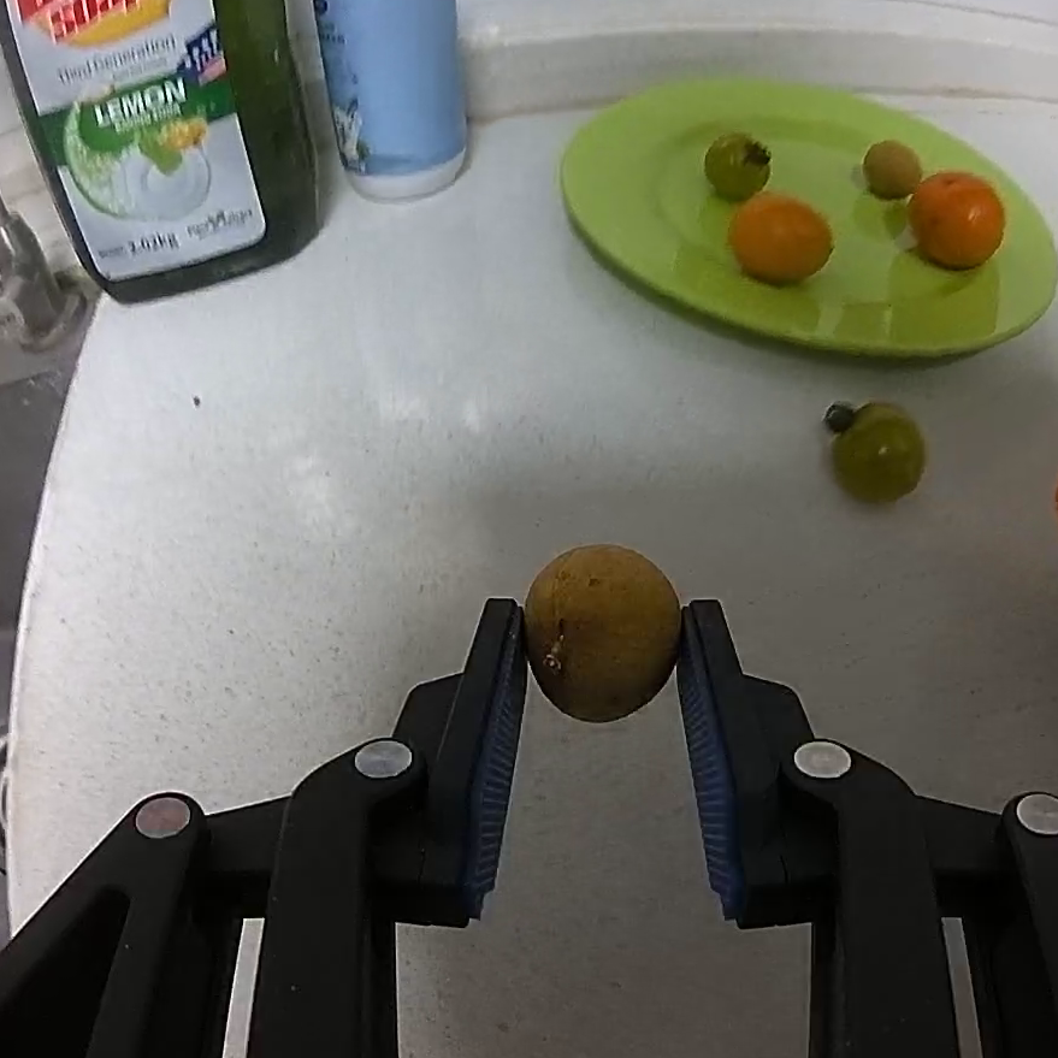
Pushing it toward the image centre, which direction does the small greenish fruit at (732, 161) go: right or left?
Left
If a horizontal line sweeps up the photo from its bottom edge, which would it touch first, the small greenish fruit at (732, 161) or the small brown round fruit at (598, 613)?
The small brown round fruit
